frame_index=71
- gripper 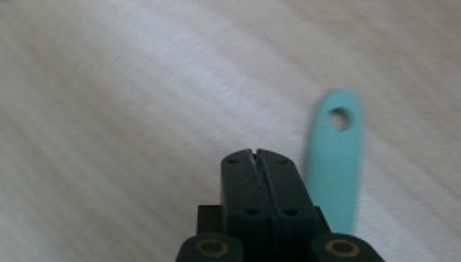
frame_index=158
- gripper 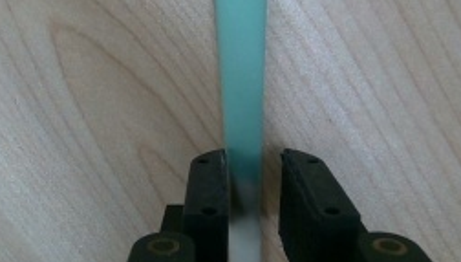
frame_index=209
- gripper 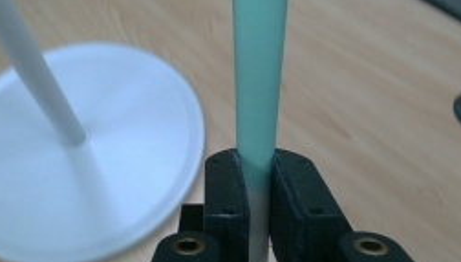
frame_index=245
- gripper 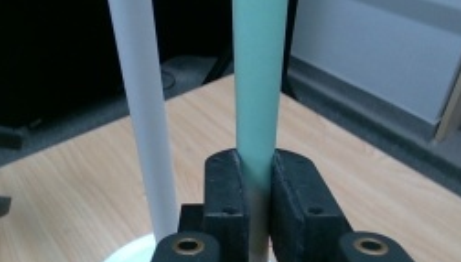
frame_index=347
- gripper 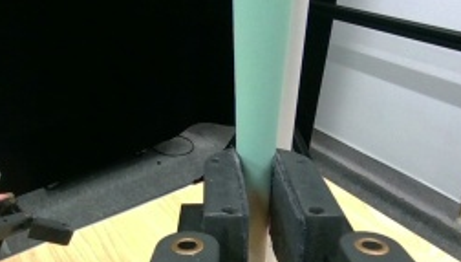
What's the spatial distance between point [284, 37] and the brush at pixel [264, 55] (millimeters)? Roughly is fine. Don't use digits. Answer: five millimetres
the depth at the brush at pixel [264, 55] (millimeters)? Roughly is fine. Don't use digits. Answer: eighty-three millimetres
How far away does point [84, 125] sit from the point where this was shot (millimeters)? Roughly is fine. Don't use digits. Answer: one thousand five hundred forty-five millimetres
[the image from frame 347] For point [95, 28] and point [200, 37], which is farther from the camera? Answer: point [200, 37]
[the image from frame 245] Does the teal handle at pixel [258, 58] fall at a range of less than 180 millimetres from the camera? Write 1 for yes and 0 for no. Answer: 1
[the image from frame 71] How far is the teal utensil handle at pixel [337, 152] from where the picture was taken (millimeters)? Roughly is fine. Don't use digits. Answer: one hundred sixteen millimetres
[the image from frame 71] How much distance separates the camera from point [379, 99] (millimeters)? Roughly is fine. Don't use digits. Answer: one hundred nineteen millimetres
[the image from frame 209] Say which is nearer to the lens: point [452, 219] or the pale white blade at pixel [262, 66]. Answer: the pale white blade at pixel [262, 66]
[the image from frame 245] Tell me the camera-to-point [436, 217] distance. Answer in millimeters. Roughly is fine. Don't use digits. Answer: four hundred fifty-eight millimetres
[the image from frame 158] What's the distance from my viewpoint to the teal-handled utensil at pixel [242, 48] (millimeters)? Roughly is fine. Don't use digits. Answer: one hundred four millimetres
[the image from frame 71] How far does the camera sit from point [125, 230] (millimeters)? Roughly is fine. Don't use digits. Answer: one hundred fifteen millimetres
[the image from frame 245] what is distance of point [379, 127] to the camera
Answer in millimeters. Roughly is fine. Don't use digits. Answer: one thousand six hundred seventeen millimetres
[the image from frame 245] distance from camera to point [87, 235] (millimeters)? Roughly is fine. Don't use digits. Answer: four hundred thirty-nine millimetres
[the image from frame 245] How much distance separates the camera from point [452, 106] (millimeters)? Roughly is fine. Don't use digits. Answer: one thousand four hundred forty-one millimetres
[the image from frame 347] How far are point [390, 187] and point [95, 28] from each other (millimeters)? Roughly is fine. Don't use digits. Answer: one thousand three hundred one millimetres
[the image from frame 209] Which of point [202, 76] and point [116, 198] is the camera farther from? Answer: point [202, 76]
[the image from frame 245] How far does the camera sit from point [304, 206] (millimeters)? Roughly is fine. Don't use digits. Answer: seventy-eight millimetres
